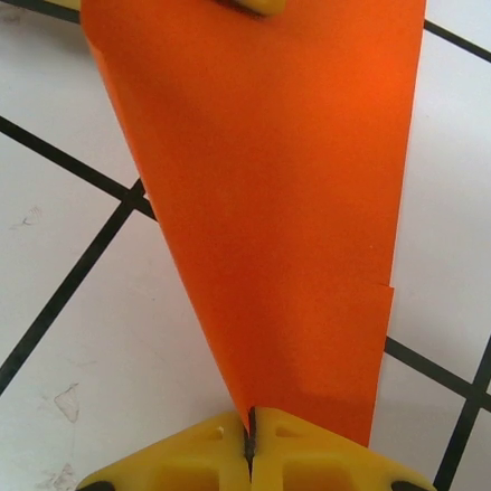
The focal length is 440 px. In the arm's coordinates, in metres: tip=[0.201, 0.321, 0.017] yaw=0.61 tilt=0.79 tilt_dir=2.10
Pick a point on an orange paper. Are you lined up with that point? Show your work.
Orange paper: pixel (265, 125)
Spot straight below the gripper: (248, 435)
Error right in the image ≈ 0.005 m
Error up in the image ≈ 0.071 m
Image right, in the arm's axes = (cos(yaw), sin(yaw)) = (cos(0.61), sin(0.61)) = (0.820, 0.573)
Image up, in the arm's axes = (-sin(yaw), cos(yaw)) = (-0.573, 0.820)
Move = error right × image right + error up × image up = 0.005 × (0.820, 0.573) + 0.071 × (-0.573, 0.820) = (-0.037, 0.061) m
Target = tip + move = (0.201, 0.321) + (-0.037, 0.061) = (0.164, 0.382) m
Distance to move = √((-0.037)² + 0.061²) = 0.071 m
Lined up (within 0.02 m)? 0.071 ≥ 0.02, so no
